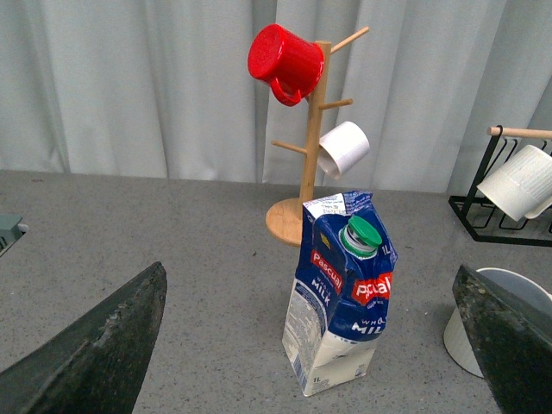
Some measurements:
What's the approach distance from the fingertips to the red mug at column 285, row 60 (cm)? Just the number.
34.4

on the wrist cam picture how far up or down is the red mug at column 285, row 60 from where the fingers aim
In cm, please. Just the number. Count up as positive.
2.1

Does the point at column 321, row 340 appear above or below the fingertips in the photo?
below

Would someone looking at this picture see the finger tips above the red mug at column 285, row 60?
no

